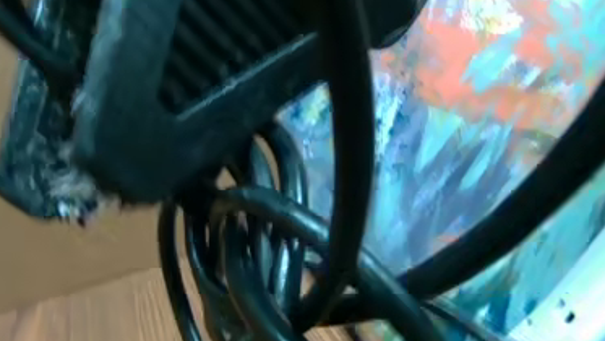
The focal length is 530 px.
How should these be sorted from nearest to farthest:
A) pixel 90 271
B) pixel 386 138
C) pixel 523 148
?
1. pixel 90 271
2. pixel 386 138
3. pixel 523 148

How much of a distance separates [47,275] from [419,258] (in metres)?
0.671

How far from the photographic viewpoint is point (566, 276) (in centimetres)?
31.5

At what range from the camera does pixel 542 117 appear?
1.048m

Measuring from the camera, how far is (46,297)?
2.474ft

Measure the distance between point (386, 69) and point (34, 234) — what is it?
591mm

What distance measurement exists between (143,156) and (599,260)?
0.292 metres

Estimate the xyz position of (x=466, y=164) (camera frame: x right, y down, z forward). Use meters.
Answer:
(0.308, -0.011, 1.011)

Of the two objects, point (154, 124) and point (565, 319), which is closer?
point (154, 124)

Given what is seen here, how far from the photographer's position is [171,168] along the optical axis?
0.089 meters

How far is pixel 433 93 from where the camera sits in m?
0.923

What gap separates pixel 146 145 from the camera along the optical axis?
0.086 m

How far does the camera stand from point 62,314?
0.727 m

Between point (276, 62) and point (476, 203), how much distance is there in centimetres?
102.1

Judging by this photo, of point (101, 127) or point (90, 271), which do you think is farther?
point (90, 271)

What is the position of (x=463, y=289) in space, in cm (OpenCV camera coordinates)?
(34.2, 25.5, 114.1)

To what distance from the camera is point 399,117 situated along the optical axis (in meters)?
0.914
